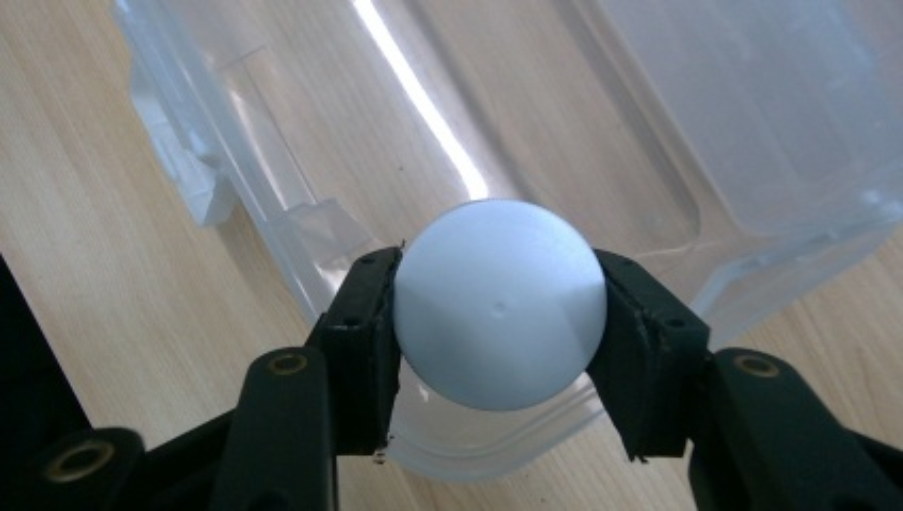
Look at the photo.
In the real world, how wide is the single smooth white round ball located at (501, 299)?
A gripper closing on the single smooth white round ball located at (501, 299) needs an opening of about 1.6 inches.
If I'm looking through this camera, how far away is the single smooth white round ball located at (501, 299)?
The range from the camera to the single smooth white round ball located at (501, 299) is 3.3 inches.
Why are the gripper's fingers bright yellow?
The gripper's fingers aren't yellow; they are black.
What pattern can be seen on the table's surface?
The table has a light wood grain pattern.
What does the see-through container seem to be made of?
It seems to be made of clear plastic.
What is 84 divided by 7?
12
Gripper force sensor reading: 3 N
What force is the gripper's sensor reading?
The gripper's force sensor reads 3 N.
